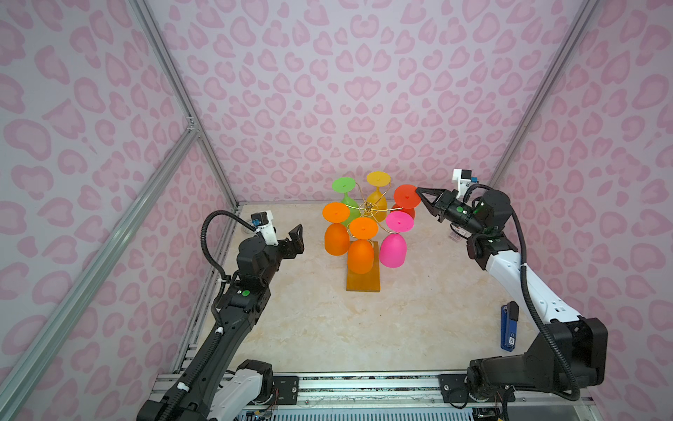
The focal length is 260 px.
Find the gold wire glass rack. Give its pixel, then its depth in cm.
(355, 282), 94.7 cm
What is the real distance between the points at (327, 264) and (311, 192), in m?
0.379
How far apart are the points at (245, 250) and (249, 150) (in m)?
0.632
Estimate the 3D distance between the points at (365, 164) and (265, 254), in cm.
67.7
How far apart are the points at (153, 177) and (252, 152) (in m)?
0.389
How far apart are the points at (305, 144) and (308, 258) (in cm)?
45.0
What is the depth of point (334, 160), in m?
1.094
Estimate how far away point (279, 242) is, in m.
0.664
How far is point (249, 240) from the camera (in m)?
0.582
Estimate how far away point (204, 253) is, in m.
0.517
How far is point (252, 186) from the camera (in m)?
1.199
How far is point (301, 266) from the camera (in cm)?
101.5
